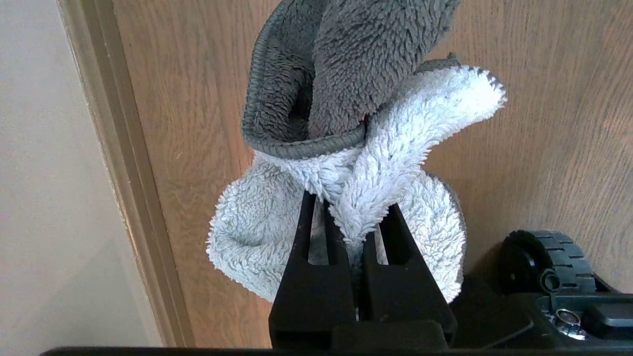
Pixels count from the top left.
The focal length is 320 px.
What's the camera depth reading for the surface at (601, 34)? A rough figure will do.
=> Approx. 42 centimetres.
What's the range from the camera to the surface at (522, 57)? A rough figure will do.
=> Approx. 43 centimetres.
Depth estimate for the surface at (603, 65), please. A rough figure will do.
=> Approx. 43 centimetres.
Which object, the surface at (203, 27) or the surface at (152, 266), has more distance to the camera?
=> The surface at (152, 266).
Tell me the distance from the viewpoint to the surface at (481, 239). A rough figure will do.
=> Approx. 54 centimetres.
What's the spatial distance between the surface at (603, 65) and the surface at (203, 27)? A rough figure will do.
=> Approx. 54 centimetres.
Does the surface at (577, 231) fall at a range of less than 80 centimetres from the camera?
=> Yes.
